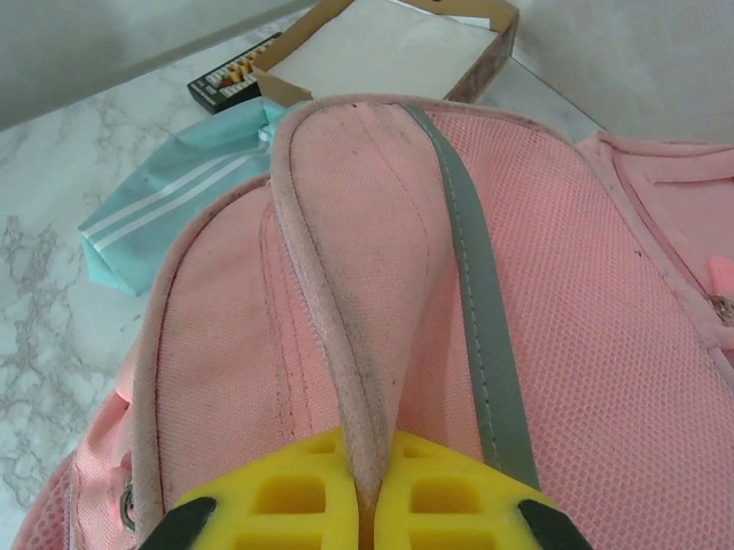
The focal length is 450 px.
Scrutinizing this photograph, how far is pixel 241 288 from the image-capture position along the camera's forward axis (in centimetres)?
12.5

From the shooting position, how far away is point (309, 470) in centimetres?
7.2

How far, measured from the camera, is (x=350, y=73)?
49.8 centimetres

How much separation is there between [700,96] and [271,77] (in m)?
0.391

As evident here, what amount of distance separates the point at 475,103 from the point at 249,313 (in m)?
0.457

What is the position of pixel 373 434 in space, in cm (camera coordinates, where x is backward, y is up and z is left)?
(-7.9, -2.7, -0.1)

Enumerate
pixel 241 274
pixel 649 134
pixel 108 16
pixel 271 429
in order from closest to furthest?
pixel 271 429 < pixel 241 274 < pixel 649 134 < pixel 108 16

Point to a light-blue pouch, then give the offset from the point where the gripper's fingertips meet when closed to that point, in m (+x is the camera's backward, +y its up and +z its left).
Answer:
(172, 207), offset (-0.307, 0.099, 0.174)

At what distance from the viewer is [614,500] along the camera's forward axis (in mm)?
117

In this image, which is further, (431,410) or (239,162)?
(239,162)

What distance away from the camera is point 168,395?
0.339ft

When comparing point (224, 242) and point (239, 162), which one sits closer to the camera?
point (224, 242)

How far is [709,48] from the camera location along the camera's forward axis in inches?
13.15

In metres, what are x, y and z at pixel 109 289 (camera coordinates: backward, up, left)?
(-0.425, -0.010, 0.244)

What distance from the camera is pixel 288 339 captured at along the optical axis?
11.3cm

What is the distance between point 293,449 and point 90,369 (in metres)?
0.381

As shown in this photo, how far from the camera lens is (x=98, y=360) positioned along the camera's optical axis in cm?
38.8
